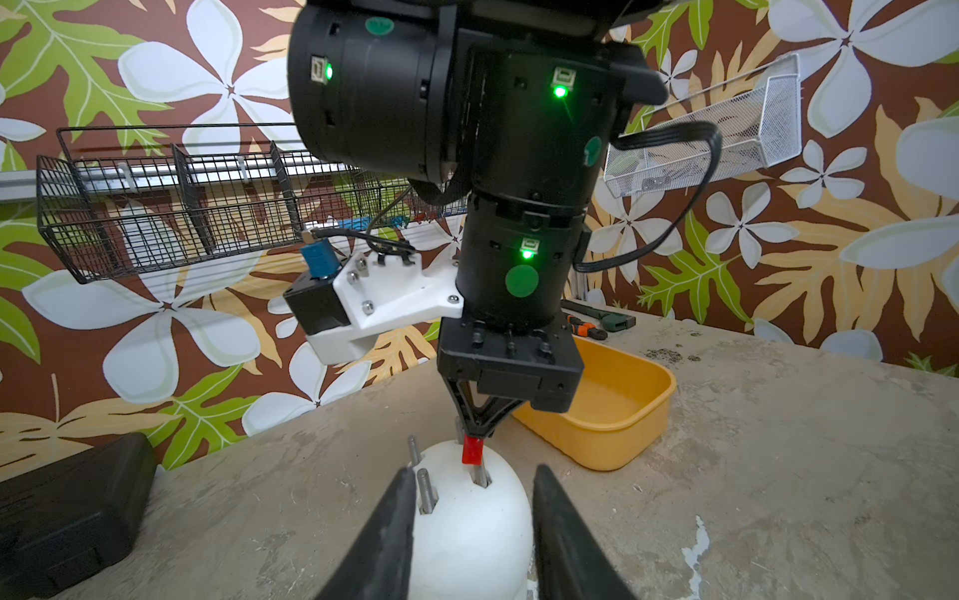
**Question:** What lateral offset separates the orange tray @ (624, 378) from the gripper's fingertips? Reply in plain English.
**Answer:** Close to 21.0 cm to the right.

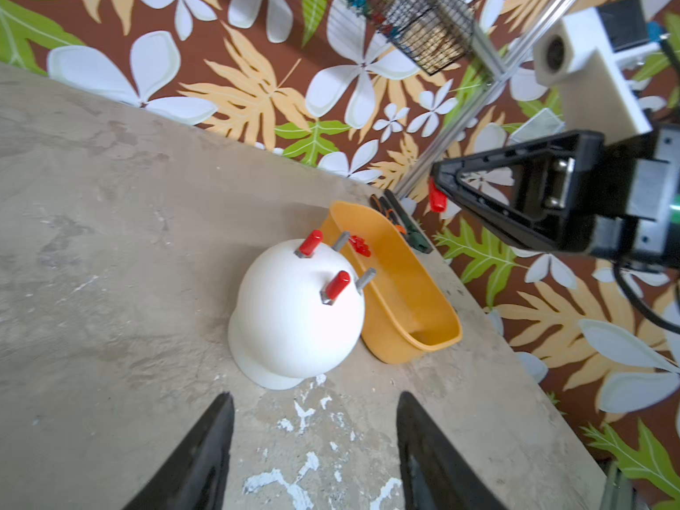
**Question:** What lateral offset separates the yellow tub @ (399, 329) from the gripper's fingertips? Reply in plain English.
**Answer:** Close to 9.2 cm to the right.

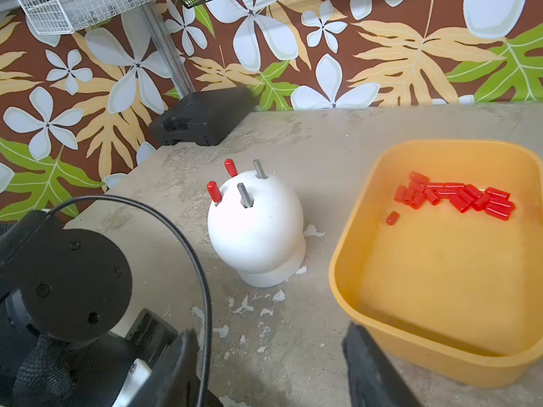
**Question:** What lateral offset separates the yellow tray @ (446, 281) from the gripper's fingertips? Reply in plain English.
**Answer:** Close to 17.6 cm to the right.

